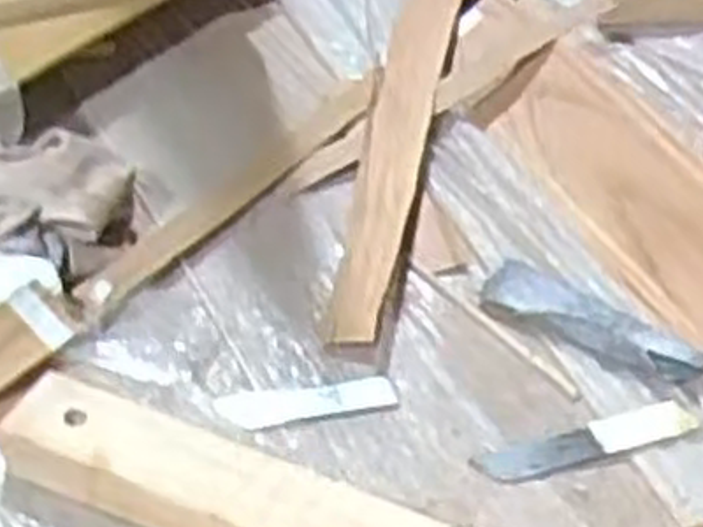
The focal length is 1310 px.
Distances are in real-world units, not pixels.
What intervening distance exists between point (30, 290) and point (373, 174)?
0.21 m

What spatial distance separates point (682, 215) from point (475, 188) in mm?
115

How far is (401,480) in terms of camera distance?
0.55 m

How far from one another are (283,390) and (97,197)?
0.14 metres

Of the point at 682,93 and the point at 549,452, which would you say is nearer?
the point at 549,452

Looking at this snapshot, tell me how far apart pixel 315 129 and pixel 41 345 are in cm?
24.2

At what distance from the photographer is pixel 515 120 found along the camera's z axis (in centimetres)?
74.7

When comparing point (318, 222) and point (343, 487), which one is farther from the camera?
point (318, 222)

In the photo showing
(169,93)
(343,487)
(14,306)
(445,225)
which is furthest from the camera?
(169,93)

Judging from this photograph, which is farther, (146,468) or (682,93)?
(682,93)

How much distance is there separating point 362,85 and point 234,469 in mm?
337

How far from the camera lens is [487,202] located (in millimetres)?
709

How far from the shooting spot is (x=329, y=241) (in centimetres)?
68.3

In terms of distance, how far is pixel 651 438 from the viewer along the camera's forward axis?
583 millimetres

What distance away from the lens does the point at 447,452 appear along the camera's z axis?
0.57 m

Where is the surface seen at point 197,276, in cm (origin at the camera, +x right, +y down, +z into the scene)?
(-7.7, 0.7, 65.4)

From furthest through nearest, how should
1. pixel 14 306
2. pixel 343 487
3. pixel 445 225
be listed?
pixel 445 225, pixel 14 306, pixel 343 487

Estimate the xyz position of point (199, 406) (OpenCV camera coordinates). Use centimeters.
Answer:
(-6.8, 6.4, 58.3)

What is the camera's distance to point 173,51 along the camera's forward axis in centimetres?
83.1

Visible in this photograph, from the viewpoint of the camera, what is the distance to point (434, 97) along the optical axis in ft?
2.50

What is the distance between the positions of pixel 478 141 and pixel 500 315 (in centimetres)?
14.1

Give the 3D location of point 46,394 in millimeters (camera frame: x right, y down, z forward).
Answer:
(-129, 56, 554)

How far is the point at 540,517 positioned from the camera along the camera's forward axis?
54.4 centimetres
